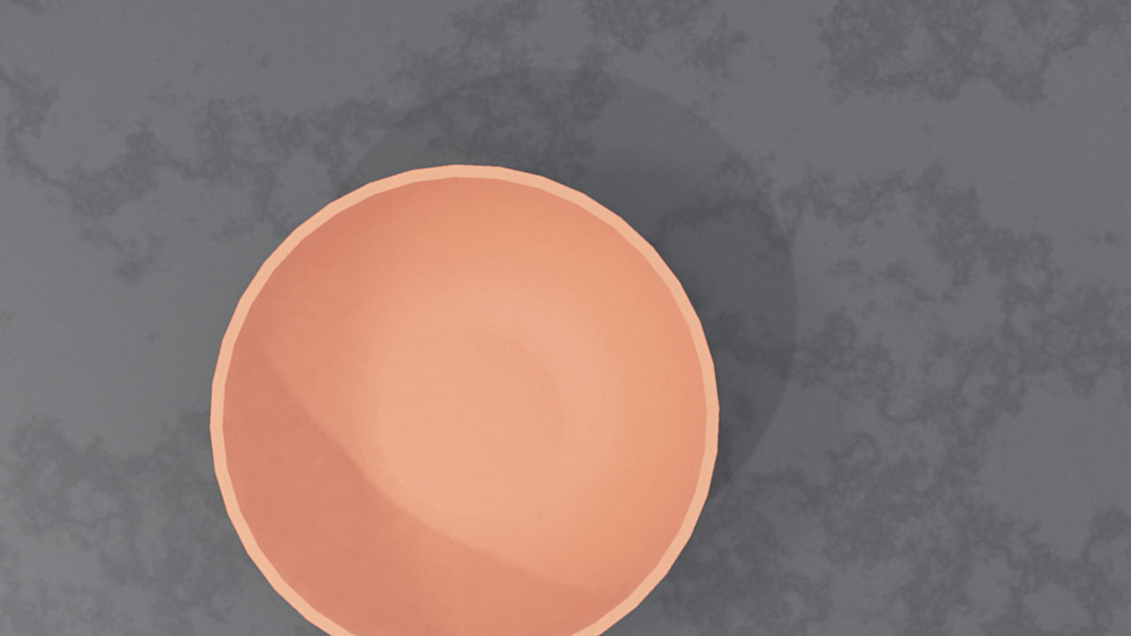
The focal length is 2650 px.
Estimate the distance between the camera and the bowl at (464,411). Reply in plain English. Relative to the camera, the bowl at (464,411) sits at a depth of 71 cm.
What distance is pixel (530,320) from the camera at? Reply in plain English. The camera depth at pixel (530,320) is 71 cm.
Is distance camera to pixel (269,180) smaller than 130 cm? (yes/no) Yes
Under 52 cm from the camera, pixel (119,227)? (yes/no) No
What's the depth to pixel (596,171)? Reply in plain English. Measured from the camera, pixel (596,171) is 72 cm away.
